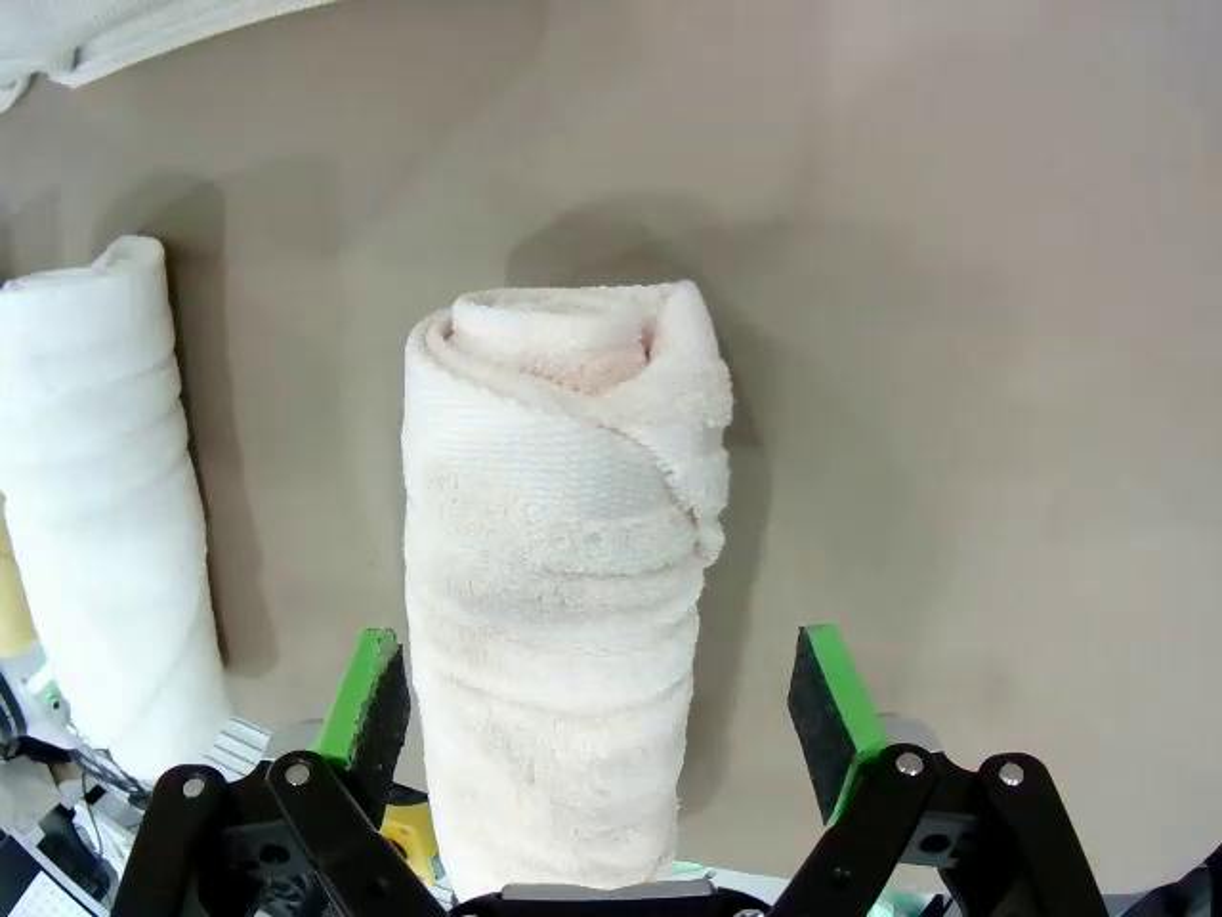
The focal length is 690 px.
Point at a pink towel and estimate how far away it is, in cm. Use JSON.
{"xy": [564, 612], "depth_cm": 14.4}
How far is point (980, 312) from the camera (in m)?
0.161
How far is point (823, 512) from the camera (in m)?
0.193
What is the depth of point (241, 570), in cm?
26.6
